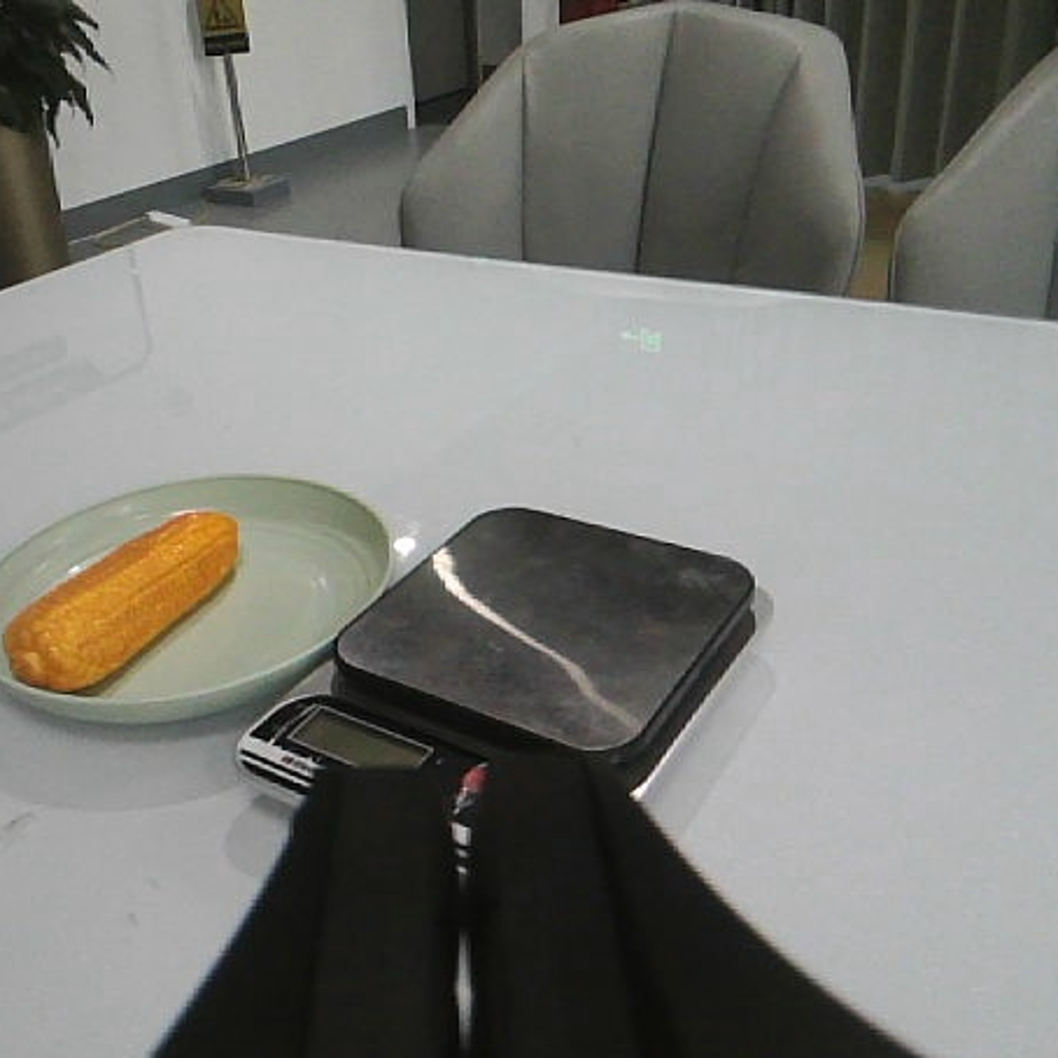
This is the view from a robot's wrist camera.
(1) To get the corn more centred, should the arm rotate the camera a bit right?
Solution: No
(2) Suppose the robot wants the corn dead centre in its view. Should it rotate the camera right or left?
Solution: Left
